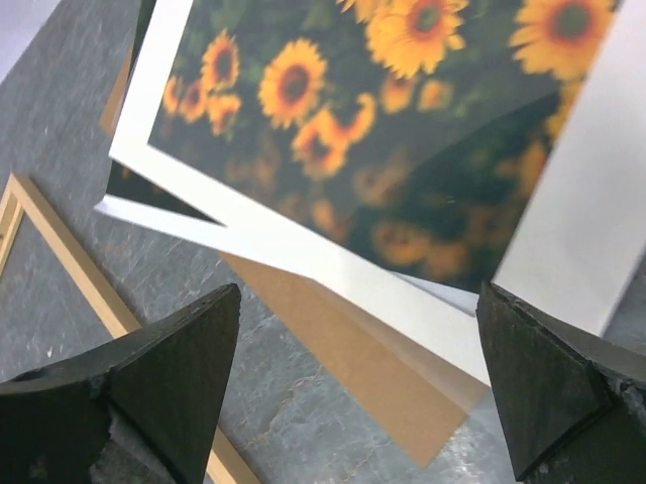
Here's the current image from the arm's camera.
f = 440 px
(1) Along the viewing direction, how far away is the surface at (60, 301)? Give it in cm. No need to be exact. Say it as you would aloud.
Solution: forty-five centimetres
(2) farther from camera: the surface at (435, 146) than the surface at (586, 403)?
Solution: yep
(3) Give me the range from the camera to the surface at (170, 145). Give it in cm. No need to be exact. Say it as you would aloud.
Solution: thirty-six centimetres
